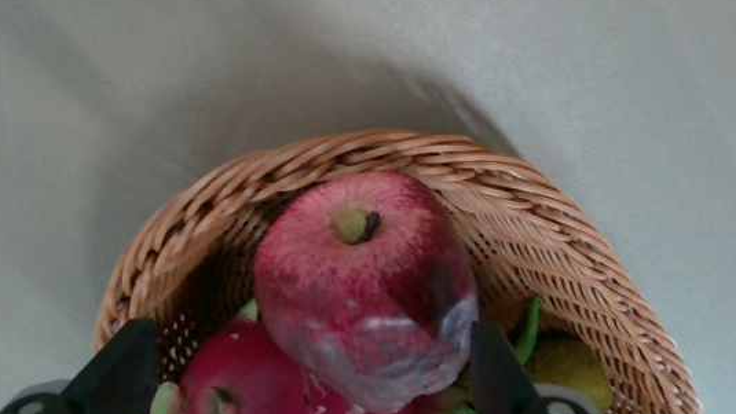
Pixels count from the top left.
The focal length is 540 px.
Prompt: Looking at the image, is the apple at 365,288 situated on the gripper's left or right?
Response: Right

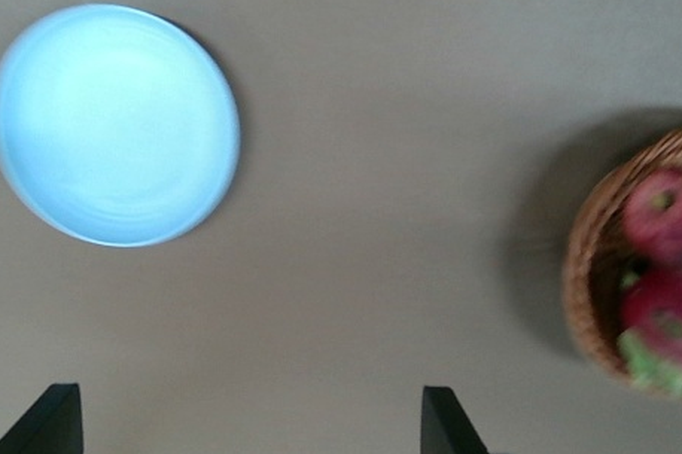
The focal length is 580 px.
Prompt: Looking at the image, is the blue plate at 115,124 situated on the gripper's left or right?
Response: Left

